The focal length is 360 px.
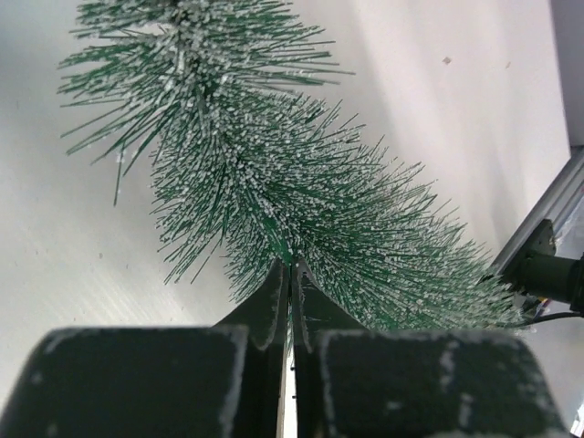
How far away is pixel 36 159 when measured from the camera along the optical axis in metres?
0.189

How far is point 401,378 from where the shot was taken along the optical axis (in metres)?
0.031

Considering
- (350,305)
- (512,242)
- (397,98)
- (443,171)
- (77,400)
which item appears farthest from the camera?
(512,242)

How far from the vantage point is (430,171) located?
38.5 cm

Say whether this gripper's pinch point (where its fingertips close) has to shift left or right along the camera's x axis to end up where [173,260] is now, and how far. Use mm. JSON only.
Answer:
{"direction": "left", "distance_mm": 79}

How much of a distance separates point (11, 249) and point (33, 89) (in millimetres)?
85

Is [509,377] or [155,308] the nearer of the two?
[509,377]

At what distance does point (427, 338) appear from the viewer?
0.033 m

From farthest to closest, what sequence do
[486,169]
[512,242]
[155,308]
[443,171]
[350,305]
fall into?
1. [512,242]
2. [486,169]
3. [443,171]
4. [155,308]
5. [350,305]

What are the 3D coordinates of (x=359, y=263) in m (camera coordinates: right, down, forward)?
(0.033, 0.022, 0.175)

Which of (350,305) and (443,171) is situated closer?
(350,305)

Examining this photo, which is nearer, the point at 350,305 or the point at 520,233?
the point at 350,305

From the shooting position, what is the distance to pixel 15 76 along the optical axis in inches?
7.15

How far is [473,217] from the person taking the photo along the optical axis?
0.444 m

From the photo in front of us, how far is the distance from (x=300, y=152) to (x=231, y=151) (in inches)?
1.20

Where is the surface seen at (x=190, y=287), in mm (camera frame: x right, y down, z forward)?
(-72, 49, 245)

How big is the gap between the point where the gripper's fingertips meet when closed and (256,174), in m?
0.040

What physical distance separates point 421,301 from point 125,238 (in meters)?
0.177

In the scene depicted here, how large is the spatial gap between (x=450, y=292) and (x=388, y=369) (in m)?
0.188

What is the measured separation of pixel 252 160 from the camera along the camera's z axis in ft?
0.505

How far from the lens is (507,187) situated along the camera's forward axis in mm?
486

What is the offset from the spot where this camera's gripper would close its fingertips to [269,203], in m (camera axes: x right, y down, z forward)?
(-0.009, -0.024, 0.009)

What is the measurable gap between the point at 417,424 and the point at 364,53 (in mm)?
334

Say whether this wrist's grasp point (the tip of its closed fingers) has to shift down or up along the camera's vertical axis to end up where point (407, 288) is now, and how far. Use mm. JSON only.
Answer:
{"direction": "down", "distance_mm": 20}

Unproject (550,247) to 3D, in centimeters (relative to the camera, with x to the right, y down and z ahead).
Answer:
(41.1, 4.9, 56.0)

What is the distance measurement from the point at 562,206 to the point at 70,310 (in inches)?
28.02

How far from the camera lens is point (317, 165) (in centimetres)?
16.1
